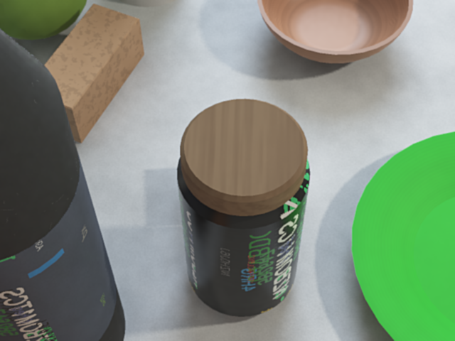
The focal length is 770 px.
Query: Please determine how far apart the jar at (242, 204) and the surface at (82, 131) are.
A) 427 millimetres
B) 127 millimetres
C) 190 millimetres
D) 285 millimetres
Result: C)
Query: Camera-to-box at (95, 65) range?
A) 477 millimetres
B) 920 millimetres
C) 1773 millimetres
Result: A)
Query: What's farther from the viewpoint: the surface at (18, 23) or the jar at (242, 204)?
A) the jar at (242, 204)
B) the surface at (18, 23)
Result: B)
